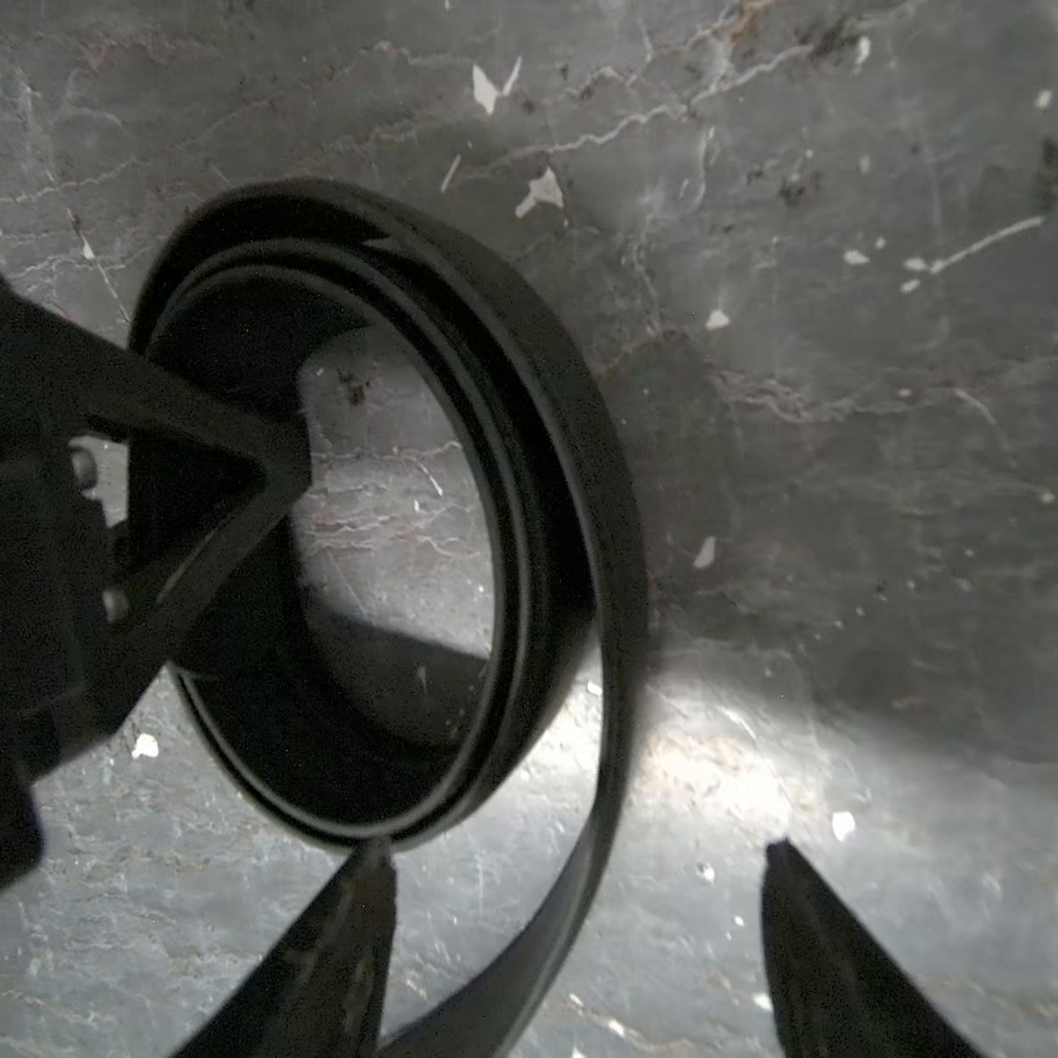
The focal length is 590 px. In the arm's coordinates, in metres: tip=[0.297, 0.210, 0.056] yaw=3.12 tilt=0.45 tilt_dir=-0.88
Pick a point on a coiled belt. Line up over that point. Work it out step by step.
Coiled belt: pixel (301, 262)
Going straight down, the gripper lands at: (650, 741)
Gap right in the picture ~ -0.062 m
Gap up in the picture ~ 0.095 m
Picture right, in the arm's axes = (cos(yaw), sin(yaw)) = (cos(3.12), sin(3.12)) = (-1.000, 0.022)
Picture up, in the arm's axes = (-sin(yaw), cos(yaw)) = (-0.022, -1.000)
Move = gap right * picture right + gap up * picture up = -0.062 * (-1.000, 0.022) + 0.095 * (-0.022, -1.000) = (0.060, -0.096) m
Target = tip + move = (0.297, 0.210) + (0.060, -0.096) = (0.357, 0.114) m
Length of the move = sqrt(0.060**2 + (-0.096)**2) = 0.113 m
Lined up already (within 0.02 m)? 0.113 >= 0.02, so no
